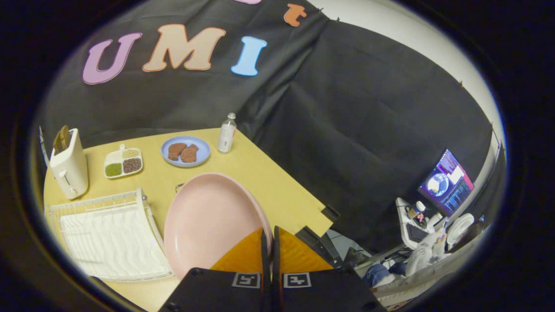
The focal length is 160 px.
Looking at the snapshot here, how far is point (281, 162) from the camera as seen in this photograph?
130.7 centimetres

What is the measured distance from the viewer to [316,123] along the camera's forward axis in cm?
108.4

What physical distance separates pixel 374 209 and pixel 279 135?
97.0 cm

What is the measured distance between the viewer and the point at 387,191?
0.87 meters

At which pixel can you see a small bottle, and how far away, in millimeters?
(226, 133), 660 millimeters

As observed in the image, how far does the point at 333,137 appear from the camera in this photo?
1.03 metres

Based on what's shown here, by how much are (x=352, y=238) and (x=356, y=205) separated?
0.38 m

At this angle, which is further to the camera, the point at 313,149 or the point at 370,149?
the point at 313,149

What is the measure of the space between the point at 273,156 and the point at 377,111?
0.90 m

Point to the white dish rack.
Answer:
(107, 234)

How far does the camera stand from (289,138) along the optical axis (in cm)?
122.6

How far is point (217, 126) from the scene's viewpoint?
39.79 inches

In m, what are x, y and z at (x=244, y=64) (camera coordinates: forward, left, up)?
(0.827, 0.196, 0.652)

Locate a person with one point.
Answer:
[428, 251]

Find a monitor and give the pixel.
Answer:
(444, 182)

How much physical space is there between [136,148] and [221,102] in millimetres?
599

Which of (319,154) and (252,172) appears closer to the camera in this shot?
(252,172)

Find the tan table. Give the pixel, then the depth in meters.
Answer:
[270, 180], 0.695 meters

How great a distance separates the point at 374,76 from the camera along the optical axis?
0.78m

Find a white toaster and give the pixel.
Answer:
(69, 167)

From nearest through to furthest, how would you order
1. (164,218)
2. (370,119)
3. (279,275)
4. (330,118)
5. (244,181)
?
(279,275) → (164,218) → (244,181) → (370,119) → (330,118)

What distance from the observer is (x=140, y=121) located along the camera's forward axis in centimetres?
61.2

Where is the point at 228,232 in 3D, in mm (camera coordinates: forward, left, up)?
(164, 57, -103)
